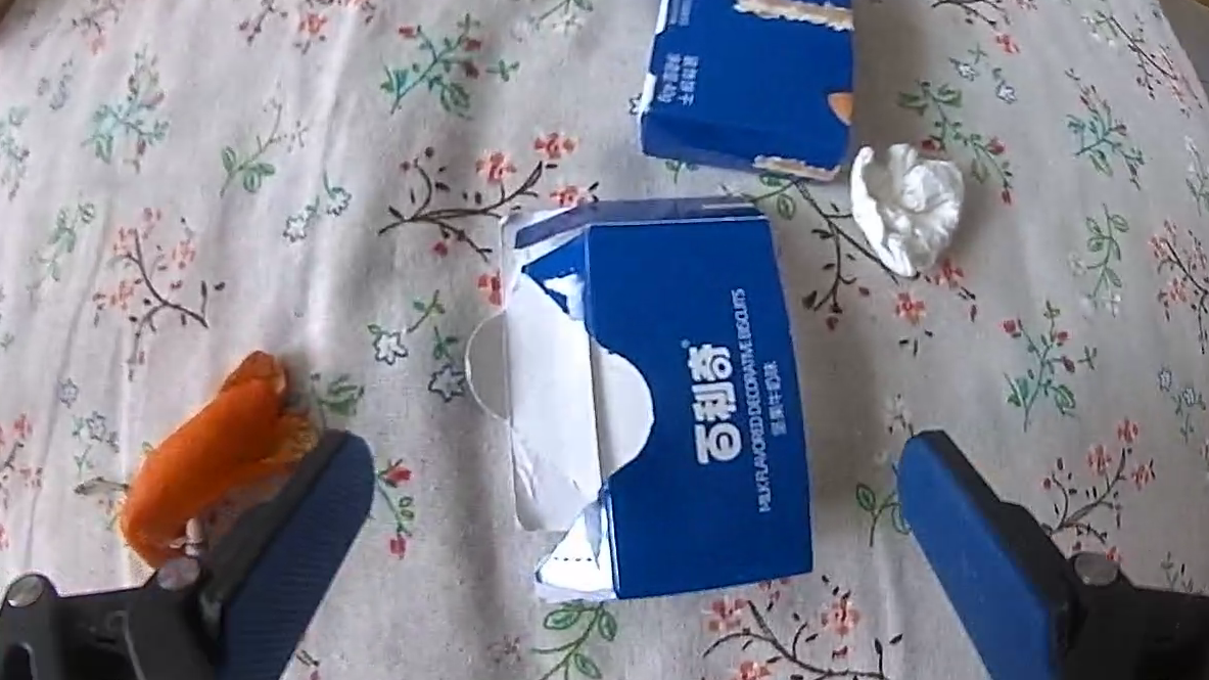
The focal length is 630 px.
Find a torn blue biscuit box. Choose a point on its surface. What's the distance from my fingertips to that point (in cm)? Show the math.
Where the fingertips would meet: at (631, 425), depth ~ 13.1 cm
Torn blue biscuit box: at (636, 363), depth ~ 14.4 cm
Ahead = object depth - fingertip depth = 14.4 - 13.1 = 1.3 cm
Right of the fingertips ~ 0.1 cm
Down from the fingertips ~ -1.1 cm
Straight-line distance = sqrt(ahead**2 + right**2 + down**2) = sqrt(1.3**2 + 0.1**2 + (-1.1)**2) = 1.7 cm
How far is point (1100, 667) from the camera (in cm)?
4.5
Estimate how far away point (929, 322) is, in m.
0.173
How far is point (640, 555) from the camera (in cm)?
13.0
